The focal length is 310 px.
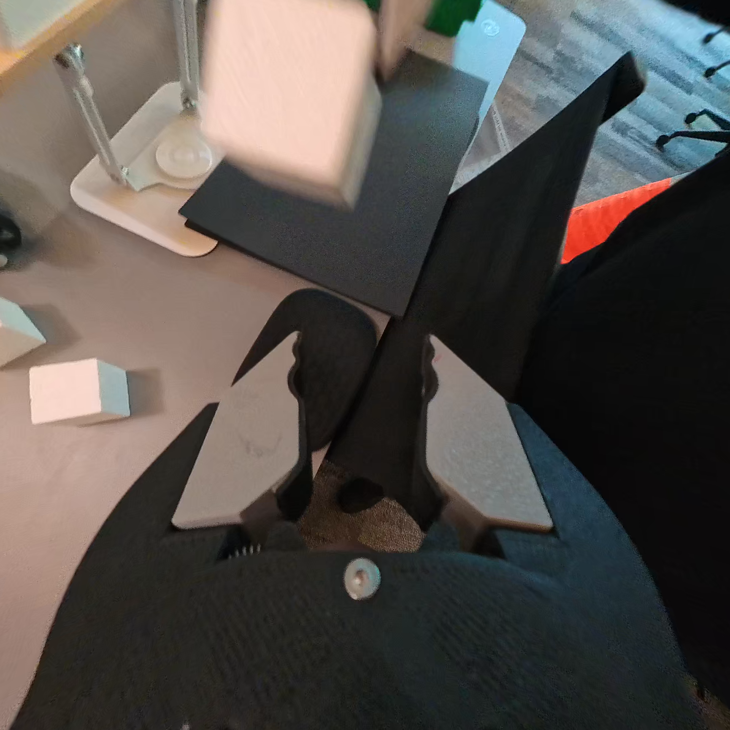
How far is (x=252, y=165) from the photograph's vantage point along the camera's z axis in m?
0.113

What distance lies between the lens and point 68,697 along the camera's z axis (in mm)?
41

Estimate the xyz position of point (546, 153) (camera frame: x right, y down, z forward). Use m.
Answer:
(0.184, -0.214, 0.310)

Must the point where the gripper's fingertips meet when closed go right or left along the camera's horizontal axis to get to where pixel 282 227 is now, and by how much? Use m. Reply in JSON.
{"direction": "left", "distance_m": 0.102}

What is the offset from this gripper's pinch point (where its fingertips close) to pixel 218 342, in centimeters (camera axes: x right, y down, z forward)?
(-16.5, -1.0, 19.2)

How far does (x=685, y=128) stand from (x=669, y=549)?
10.360ft

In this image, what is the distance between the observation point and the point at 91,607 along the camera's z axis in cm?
5.0

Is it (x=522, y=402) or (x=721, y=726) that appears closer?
(x=522, y=402)

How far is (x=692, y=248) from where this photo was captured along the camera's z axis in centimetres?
14.4

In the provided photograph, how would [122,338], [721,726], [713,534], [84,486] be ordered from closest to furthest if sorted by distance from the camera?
1. [713,534]
2. [84,486]
3. [122,338]
4. [721,726]

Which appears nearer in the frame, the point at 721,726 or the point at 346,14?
the point at 346,14

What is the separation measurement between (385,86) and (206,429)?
23.18 inches

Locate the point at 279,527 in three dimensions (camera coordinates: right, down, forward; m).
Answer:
(-0.017, 0.032, 0.060)

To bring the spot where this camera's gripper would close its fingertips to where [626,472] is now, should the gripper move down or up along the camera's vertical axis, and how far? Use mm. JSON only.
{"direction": "down", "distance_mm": 72}

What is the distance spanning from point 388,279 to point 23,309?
389 mm

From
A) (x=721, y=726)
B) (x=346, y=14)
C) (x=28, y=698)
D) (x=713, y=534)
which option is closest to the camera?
(x=28, y=698)

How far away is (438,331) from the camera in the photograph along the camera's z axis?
1.020ft

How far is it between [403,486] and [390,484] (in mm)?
18

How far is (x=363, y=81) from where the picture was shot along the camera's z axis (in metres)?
0.097

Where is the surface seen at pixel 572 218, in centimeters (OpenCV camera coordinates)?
(71.6, -50.4, 105.6)

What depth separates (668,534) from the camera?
146mm

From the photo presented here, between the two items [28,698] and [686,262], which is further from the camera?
[686,262]

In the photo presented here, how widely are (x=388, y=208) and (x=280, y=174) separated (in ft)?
1.119

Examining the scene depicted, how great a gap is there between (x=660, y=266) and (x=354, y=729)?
0.691 feet

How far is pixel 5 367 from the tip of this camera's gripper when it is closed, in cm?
37.8

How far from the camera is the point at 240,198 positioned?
0.375 metres

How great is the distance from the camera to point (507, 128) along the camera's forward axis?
5.485 feet
